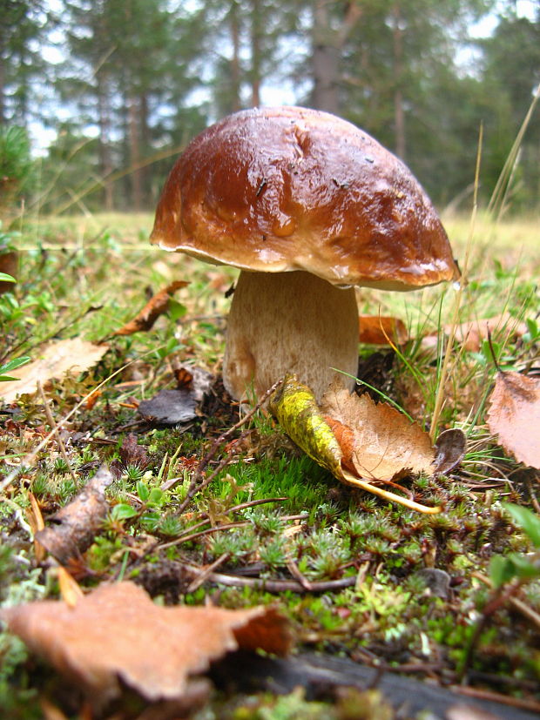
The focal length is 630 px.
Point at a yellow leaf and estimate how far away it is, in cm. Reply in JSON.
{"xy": [327, 441], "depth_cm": 20.7}
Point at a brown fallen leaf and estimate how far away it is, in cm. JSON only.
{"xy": [358, 439], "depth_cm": 22.9}
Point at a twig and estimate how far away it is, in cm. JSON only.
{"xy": [277, 582], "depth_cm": 17.4}
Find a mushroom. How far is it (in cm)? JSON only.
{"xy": [300, 238], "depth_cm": 23.2}
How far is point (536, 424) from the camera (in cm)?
22.5
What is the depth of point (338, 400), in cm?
23.9
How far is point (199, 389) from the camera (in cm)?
29.5
